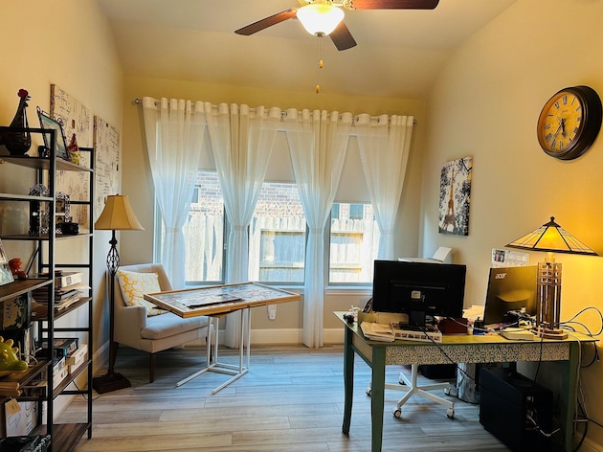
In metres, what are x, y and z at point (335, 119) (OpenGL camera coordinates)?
(0.38, 1.21, -4.39)

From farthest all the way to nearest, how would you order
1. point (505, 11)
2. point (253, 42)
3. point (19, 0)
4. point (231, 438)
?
1. point (253, 42)
2. point (505, 11)
3. point (231, 438)
4. point (19, 0)

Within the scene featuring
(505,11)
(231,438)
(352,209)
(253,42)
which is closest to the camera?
(231,438)

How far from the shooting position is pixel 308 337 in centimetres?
442

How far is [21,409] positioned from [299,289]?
112 inches

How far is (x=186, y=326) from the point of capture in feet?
11.8

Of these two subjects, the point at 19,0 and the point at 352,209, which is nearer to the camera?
the point at 19,0

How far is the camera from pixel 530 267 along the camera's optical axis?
253 cm

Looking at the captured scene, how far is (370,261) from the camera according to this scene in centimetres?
473

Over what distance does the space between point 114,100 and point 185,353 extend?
2683 millimetres

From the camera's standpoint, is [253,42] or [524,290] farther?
[253,42]

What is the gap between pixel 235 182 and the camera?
14.0 feet

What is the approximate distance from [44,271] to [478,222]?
3411mm

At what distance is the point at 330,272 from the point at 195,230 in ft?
5.43

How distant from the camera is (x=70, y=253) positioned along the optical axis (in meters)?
2.90

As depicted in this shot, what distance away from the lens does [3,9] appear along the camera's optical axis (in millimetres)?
2001

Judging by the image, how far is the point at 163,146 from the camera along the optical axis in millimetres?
4127

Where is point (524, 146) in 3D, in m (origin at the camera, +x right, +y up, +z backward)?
(1.71, 0.61, -2.98)

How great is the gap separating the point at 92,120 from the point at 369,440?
3306mm

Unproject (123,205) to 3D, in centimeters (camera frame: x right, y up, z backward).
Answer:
(-149, 17, -326)

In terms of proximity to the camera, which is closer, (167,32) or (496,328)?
(496,328)

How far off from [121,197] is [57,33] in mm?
1257

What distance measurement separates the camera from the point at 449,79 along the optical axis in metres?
4.08
